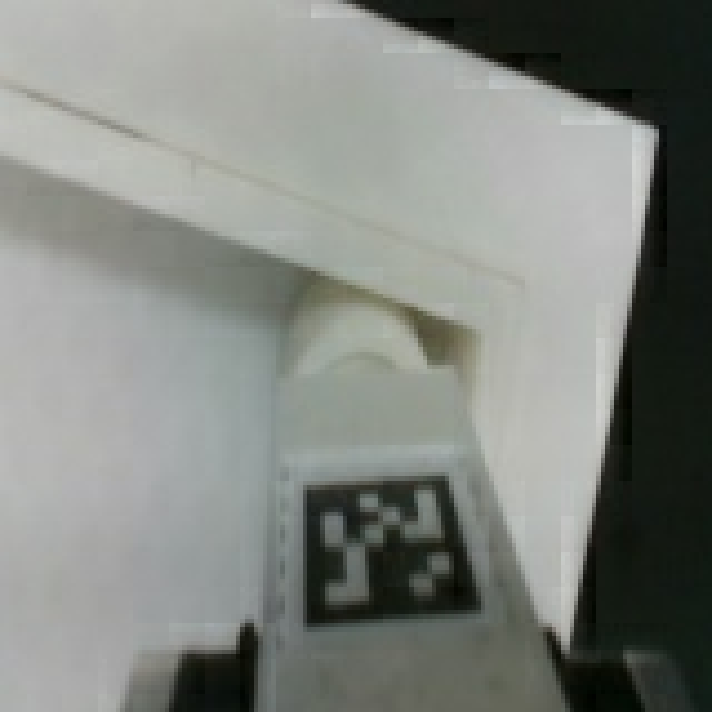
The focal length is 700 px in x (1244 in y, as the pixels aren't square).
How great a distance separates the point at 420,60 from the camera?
0.123 metres

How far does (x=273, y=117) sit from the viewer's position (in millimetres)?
122

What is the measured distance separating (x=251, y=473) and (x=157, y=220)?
3.8 centimetres

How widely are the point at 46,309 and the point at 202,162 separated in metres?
0.050

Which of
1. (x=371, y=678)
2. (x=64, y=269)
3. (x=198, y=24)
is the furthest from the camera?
(x=64, y=269)

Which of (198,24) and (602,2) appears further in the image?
(602,2)

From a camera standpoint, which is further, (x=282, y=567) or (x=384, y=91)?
(x=384, y=91)

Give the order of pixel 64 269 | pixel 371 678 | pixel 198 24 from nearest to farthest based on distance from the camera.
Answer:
pixel 371 678
pixel 198 24
pixel 64 269

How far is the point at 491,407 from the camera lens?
133 mm

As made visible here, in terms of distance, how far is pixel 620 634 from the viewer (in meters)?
0.174

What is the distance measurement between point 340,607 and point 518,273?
70 millimetres

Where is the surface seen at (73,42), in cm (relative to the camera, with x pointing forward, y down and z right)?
(11.8, -3.0, -4.8)

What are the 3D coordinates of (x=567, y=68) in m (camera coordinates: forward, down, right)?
(0.152, -0.035, 0.046)

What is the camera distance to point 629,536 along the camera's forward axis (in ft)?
0.559

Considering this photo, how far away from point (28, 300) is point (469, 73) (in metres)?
0.096

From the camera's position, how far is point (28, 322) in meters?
0.151

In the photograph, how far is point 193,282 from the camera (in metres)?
0.151

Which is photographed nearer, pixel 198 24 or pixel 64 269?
pixel 198 24

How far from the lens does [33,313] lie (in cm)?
15.1

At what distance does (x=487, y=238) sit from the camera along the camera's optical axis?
5.05 inches

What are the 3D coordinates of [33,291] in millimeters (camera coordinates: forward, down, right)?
(150, -8, -69)

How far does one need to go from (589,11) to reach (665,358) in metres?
0.049
